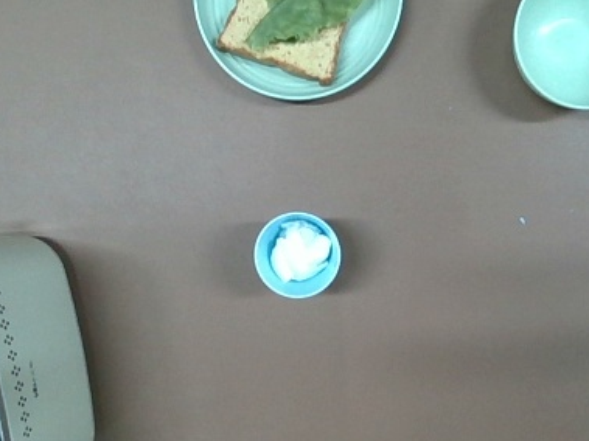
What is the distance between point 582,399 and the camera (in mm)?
594

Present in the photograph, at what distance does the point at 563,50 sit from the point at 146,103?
0.41 metres

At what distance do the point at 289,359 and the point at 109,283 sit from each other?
0.20 meters

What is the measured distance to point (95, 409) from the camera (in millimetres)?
635

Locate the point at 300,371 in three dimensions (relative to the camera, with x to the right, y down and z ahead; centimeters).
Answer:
(0.7, 15.8, 61.7)

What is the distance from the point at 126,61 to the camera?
0.62 meters

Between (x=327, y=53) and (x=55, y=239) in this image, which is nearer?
(x=327, y=53)

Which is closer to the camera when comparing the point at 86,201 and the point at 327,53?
the point at 327,53

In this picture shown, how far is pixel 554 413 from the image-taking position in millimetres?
596

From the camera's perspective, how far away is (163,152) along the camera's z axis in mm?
623

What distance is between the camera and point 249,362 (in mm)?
621

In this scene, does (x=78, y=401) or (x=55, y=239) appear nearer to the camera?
(x=78, y=401)

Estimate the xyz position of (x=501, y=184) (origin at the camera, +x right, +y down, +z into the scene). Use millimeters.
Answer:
(206, -36, 597)

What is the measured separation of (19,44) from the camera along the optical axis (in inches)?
24.84

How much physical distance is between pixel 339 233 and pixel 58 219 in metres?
0.29

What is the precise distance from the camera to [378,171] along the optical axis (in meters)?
0.61

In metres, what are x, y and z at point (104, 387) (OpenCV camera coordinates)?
(-0.202, 0.178, 0.634)

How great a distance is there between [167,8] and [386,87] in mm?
230

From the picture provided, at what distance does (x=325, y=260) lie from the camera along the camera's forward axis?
22.88 inches

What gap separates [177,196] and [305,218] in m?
0.14

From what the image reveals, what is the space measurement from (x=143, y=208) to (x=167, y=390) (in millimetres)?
192
